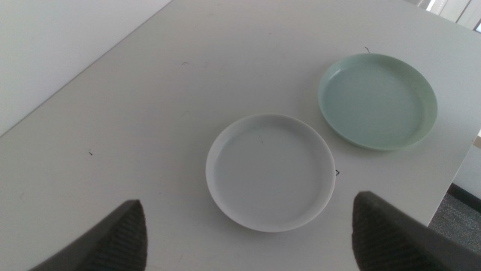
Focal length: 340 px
1. Tell the distance of the fingers tips to the white bowl @ (271, 172).
I'd put it at 39.9 cm.
